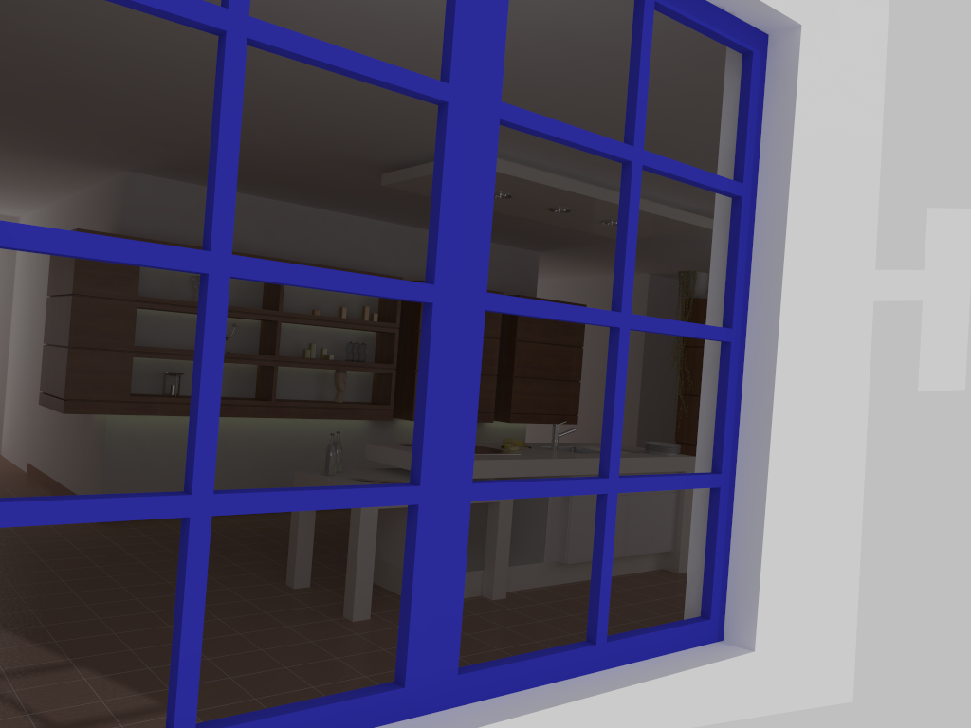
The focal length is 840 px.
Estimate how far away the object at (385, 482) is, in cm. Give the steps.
Edges: (366, 481), (399, 482)
Real span ≈ 17.4 cm
Apparent span = √((399 - 366)² + (482 - 481)²) = 33 px
Depth = focal length × real span / apparent span = 840 × 17.4 / 33 = 442.9 cm
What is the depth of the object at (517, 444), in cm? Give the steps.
Edges: (501, 446), (529, 446)
Real span ≈ 17.5 cm
Apparent span = 529 - 501 = 28 px
Depth = focal length × real span / apparent span = 840 × 17.5 / 28 = 525.0 cm
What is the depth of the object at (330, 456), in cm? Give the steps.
Edges: (331, 433), (329, 475)
Real span ≈ 23.4 cm
Apparent span = √((331 - 329)² + (475 - 433)²) = 42 px
Depth = focal length × real span / apparent span = 840 × 23.4 / 42 = 468.0 cm
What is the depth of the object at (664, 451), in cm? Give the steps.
Edges: (645, 448), (680, 450)
Real span ≈ 24.0 cm
Apparent span = √((680 - 645)² + (450 - 448)²) = 35 px
Depth = focal length × real span / apparent span = 840 × 24.0 / 35 = 576.0 cm
